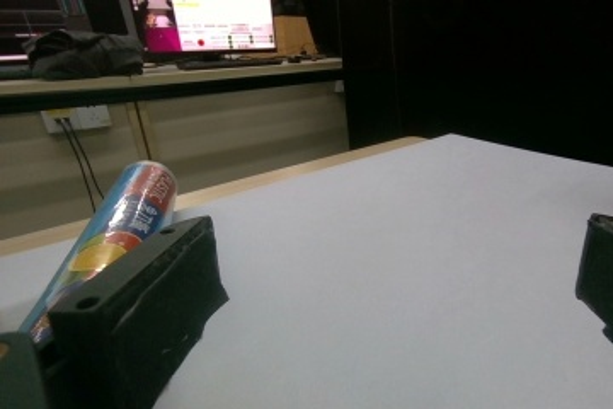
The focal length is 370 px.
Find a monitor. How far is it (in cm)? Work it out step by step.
Position in the image: (189, 29)
Opposite edges: (137, 30), (273, 30)
Apparent size = 273 - 137 = 136 px
Actual size ≈ 64.4 cm
Distance = focal length * actual size / apparent size = 370 * 64.4 / 136 = 175.2 cm
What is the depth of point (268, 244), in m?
0.355
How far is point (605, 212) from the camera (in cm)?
41.0
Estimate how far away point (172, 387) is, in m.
0.209
